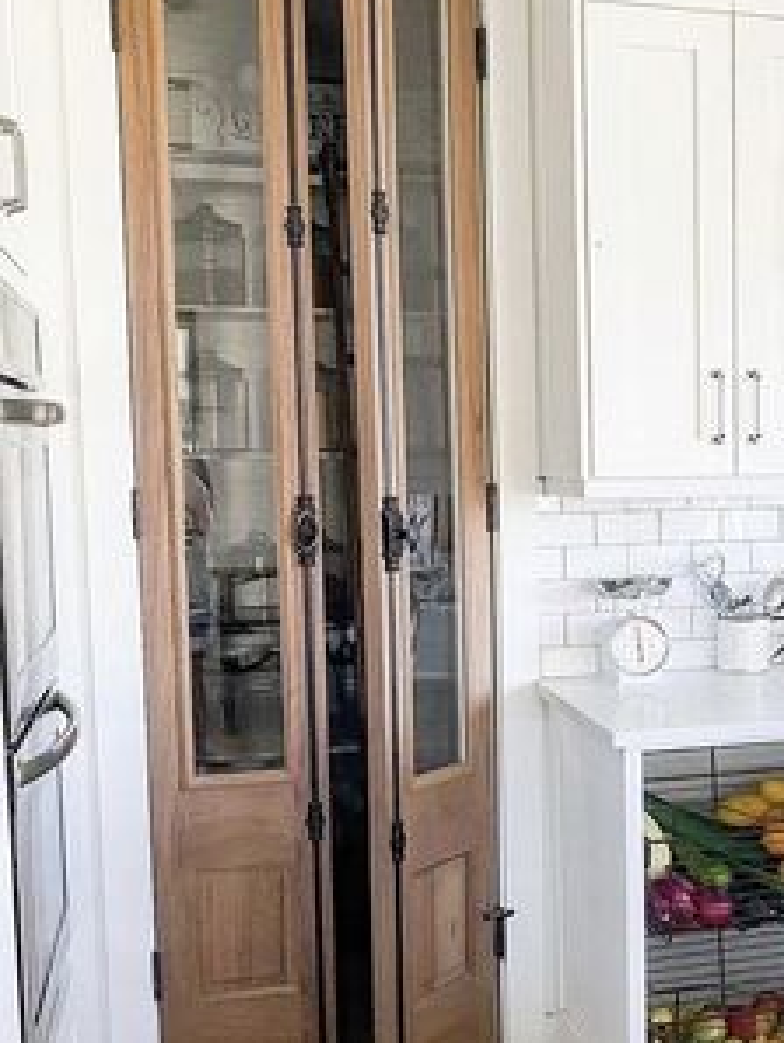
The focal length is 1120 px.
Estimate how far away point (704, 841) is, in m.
2.197
